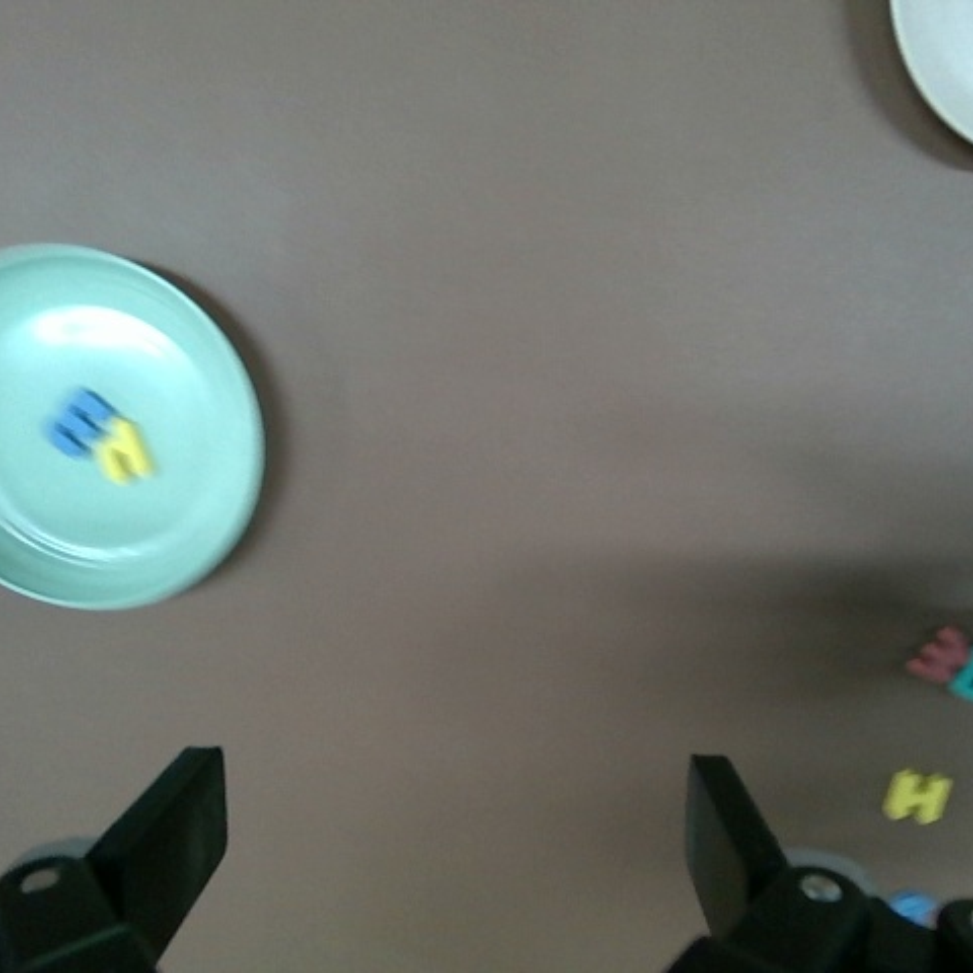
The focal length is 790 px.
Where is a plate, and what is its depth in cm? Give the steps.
Pixel: (76, 420)
Opposite edges: (73, 246), (73, 605)
Span in the image = 605 − 246 = 359 px
Actual span ≈ 19.9 cm
Depth = focal length × actual span ÷ span in the image = 790 × 19.9 ÷ 359 = 43.8 cm
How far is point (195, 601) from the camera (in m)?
0.475
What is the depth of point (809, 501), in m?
0.473
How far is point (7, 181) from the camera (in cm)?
42.3
